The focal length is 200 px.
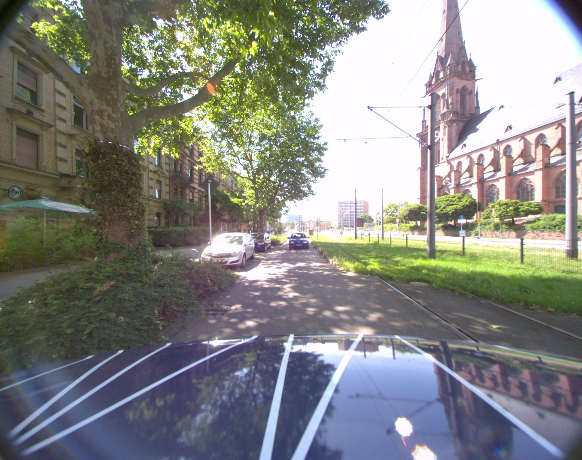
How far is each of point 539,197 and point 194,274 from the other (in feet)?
179

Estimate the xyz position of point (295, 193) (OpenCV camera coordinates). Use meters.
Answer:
(0.37, -3.91, 20.73)

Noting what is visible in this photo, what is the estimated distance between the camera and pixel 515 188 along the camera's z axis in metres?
39.4

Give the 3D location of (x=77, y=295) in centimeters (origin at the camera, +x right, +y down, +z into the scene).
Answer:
(-305, 91, 291)

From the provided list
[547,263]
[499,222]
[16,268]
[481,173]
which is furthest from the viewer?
[481,173]

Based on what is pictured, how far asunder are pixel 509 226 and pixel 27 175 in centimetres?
4886

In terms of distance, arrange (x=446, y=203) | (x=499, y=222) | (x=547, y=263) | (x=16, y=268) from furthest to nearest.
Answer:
(x=446, y=203) → (x=499, y=222) → (x=547, y=263) → (x=16, y=268)

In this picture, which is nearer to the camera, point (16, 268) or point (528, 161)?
point (16, 268)

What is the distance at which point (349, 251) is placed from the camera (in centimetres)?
1497

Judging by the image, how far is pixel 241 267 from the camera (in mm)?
8437

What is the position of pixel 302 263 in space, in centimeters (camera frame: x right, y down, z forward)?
(54, 160, 1056)

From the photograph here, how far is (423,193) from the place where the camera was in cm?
6573

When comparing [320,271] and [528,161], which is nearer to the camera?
[320,271]

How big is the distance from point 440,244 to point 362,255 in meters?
14.6

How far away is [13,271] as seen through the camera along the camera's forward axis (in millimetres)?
6847

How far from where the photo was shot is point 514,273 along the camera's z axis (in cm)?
710

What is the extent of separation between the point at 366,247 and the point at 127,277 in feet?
53.9

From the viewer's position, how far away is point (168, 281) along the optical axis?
4.14 meters

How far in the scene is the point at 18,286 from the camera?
6.10m

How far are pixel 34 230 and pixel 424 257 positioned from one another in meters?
17.0

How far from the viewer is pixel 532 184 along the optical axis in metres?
37.1

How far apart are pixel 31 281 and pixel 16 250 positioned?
4.54 ft

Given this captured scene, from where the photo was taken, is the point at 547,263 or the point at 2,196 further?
the point at 2,196
